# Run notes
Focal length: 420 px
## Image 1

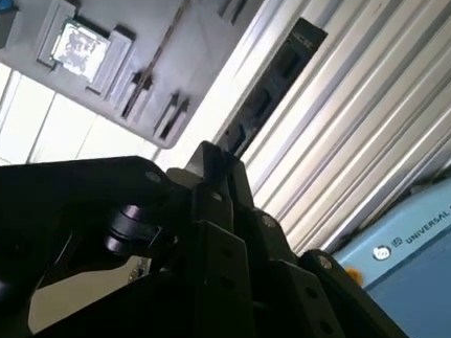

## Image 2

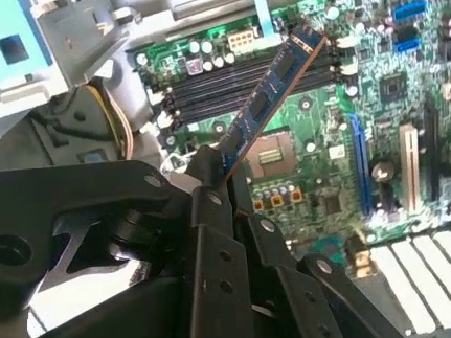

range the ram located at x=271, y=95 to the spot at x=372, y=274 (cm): 30.0
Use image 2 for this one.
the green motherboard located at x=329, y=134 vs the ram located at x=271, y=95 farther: green motherboard
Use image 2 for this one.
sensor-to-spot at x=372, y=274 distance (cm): 38.9
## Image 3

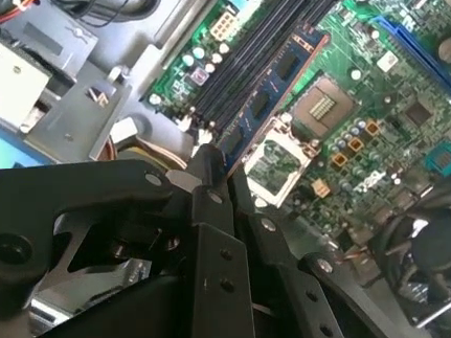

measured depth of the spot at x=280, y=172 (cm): 37.1
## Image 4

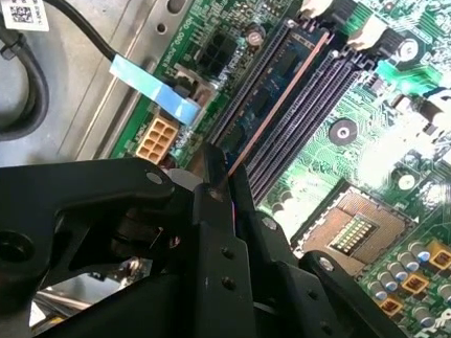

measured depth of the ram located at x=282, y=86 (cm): 16.2
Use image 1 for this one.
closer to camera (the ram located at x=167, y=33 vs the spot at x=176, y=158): ram located at x=167, y=33
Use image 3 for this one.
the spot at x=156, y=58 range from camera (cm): 32.4
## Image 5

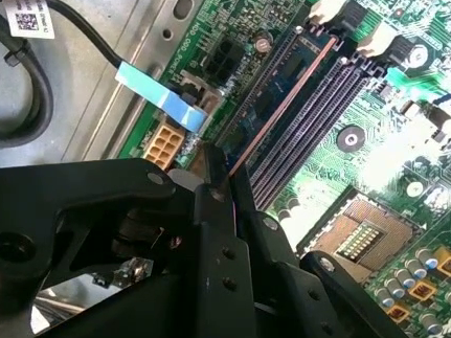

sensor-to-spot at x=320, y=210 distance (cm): 19.1
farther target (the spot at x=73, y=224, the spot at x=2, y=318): spot at x=73, y=224
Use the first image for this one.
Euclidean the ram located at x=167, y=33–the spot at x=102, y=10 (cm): 5.2
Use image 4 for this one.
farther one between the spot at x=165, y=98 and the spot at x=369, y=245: spot at x=369, y=245
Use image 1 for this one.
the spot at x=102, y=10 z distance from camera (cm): 31.7
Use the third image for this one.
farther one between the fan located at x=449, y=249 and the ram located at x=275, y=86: fan
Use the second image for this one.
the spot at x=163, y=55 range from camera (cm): 32.7
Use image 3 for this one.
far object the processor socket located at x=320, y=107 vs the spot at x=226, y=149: processor socket located at x=320, y=107
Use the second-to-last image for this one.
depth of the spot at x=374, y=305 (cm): 10.8
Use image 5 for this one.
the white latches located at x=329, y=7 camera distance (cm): 13.9
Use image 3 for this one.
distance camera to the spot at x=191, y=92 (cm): 33.3
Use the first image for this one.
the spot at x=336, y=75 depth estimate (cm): 35.6
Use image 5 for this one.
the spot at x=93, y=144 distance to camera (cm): 18.3
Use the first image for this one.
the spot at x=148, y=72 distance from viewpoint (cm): 33.4
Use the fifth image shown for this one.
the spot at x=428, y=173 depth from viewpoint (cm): 18.6
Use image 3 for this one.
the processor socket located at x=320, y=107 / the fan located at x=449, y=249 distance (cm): 14.2
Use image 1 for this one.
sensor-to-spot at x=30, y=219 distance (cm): 7.7
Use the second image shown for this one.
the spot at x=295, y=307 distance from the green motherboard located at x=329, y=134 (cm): 29.6
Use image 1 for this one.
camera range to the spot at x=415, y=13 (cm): 33.6
